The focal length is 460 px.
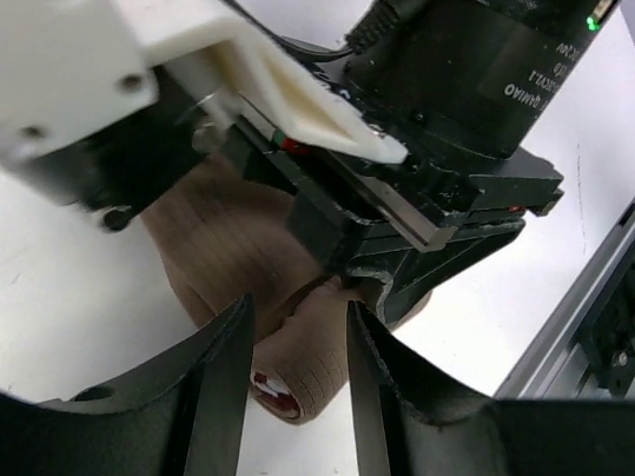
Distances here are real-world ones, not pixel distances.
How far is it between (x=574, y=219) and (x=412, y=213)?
0.348 meters

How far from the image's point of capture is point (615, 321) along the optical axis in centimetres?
37.2

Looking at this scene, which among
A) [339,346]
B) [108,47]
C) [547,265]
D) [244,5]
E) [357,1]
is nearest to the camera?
[108,47]

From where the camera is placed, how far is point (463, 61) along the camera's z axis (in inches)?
4.31

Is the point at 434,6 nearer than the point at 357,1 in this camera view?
Yes

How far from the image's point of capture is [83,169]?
0.230ft

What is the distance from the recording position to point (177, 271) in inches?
7.23

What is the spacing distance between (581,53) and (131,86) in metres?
0.108

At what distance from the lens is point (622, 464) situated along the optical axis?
30mm

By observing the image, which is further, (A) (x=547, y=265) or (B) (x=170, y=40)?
(A) (x=547, y=265)

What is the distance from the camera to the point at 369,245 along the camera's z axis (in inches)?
4.22

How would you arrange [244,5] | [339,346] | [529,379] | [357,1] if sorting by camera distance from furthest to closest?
[529,379] → [357,1] → [244,5] → [339,346]

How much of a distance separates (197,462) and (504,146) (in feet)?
0.346

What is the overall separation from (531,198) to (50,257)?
165mm

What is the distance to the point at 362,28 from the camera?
0.122 m

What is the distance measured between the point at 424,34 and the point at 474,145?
0.030m

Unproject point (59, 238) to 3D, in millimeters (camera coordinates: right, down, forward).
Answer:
(-95, 0, 169)

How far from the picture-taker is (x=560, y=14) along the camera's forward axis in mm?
104

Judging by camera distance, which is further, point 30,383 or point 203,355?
point 30,383

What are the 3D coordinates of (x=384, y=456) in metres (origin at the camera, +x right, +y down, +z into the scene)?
(0.009, 0.031, 0.063)

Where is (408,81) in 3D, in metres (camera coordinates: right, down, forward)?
(0.023, -0.039, 0.116)

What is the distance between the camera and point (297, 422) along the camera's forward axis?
182 millimetres

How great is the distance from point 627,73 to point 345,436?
1.675ft
